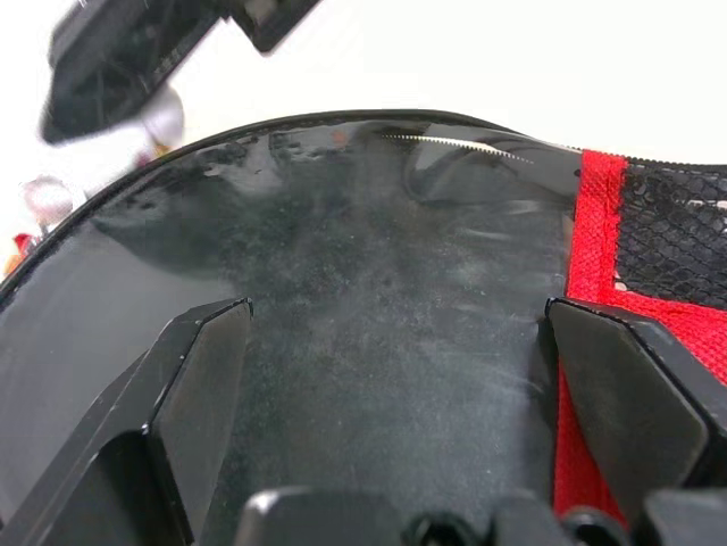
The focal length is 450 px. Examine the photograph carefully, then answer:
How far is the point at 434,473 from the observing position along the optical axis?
91 millimetres

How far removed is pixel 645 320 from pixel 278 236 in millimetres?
96

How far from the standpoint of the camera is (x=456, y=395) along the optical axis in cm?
10.1

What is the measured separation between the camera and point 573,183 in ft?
0.400

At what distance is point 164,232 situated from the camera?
14.2 cm

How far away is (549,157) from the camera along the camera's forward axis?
129 mm

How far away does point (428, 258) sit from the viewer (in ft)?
0.412

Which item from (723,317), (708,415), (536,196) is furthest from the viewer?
(536,196)

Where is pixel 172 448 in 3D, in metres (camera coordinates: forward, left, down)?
(0.063, 0.027, 0.024)

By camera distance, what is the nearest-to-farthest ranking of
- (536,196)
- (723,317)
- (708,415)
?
(708,415), (723,317), (536,196)

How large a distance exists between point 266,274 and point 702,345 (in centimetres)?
10.5

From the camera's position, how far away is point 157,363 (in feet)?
0.222

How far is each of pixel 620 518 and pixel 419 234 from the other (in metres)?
0.081

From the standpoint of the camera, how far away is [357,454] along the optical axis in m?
0.096

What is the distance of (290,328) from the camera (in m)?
0.116

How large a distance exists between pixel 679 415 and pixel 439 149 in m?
0.101

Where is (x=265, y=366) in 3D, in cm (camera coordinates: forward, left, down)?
(11.0, 2.4, 2.2)

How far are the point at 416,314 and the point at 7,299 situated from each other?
115 millimetres

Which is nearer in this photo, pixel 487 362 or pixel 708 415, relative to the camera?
pixel 708 415

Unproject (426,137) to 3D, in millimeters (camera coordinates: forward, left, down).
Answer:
(145, -21, -45)

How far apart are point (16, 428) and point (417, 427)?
0.093 metres

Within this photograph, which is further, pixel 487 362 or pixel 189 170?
pixel 189 170
